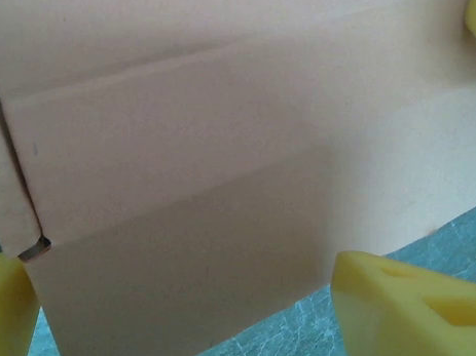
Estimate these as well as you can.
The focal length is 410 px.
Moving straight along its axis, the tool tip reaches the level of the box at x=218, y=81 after 8 mm.
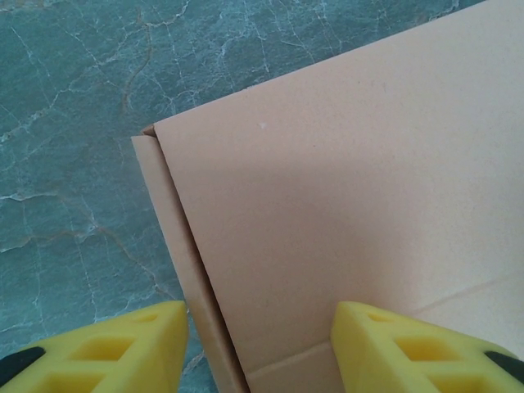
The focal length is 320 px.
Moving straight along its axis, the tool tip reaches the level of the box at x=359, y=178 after 17 mm.
